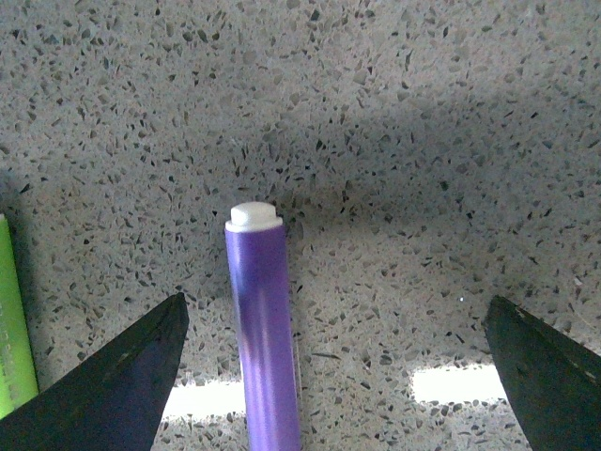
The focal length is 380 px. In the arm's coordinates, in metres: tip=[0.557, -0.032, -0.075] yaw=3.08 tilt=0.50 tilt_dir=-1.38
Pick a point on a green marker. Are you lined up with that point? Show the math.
Green marker: at (17, 373)
Going straight down, the gripper lands at: (333, 305)
Error right in the image: about -0.095 m
Error up in the image: about -0.025 m
Image right, in the arm's axes = (cos(yaw), sin(yaw)) = (cos(3.08), sin(3.08)) = (-0.998, 0.062)
Image up, in the arm's axes = (-sin(yaw), cos(yaw)) = (-0.062, -0.998)
Move = error right * image right + error up * image up = -0.095 * (-0.998, 0.062) + (-0.025) * (-0.062, -0.998) = (0.096, 0.019) m
Target = tip + move = (0.557, -0.032) + (0.096, 0.019) = (0.653, -0.013) m
Distance to move = sqrt(0.096^2 + 0.019^2) = 0.098 m
Lined up (within 0.02 m)? 0.098 >= 0.02, so no
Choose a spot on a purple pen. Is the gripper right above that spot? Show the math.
Purple pen: at (255, 237)
Going straight down, the gripper lands at: (333, 305)
Error right in the image: about -0.019 m
Error up in the image: about 0.020 m
Image right, in the arm's axes = (cos(yaw), sin(yaw)) = (cos(3.08), sin(3.08)) = (-0.998, 0.062)
Image up, in the arm's axes = (-sin(yaw), cos(yaw)) = (-0.062, -0.998)
Move = error right * image right + error up * image up = -0.019 * (-0.998, 0.062) + 0.020 * (-0.062, -0.998) = (0.018, -0.021) m
Target = tip + move = (0.557, -0.032) + (0.018, -0.021) = (0.575, -0.053) m
Distance to move = sqrt(0.018^2 + (-0.021)^2) = 0.028 m
Lined up (within 0.02 m)? 0.028 >= 0.02, so no
